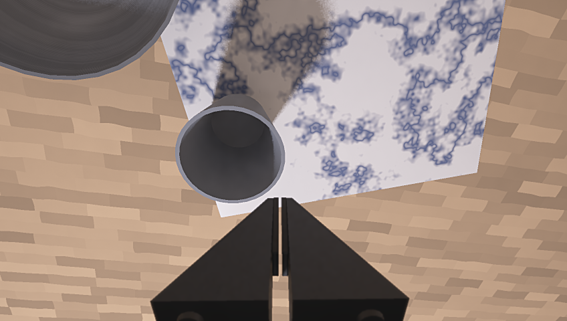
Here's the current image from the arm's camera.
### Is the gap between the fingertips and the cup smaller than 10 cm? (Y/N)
N.

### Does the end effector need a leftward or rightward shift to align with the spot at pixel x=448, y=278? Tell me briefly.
Right, judging by the image.

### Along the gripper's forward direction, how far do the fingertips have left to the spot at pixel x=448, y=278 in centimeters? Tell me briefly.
About 20.3 cm.

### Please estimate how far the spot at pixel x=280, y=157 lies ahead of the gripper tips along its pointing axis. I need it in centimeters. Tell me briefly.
Roughly 11.0 cm ahead of the tips.

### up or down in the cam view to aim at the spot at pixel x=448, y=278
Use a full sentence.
Shift down, then it points at the spot at pixel x=448, y=278.

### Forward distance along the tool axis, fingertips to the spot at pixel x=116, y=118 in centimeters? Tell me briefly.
Roughly 18.0 cm.

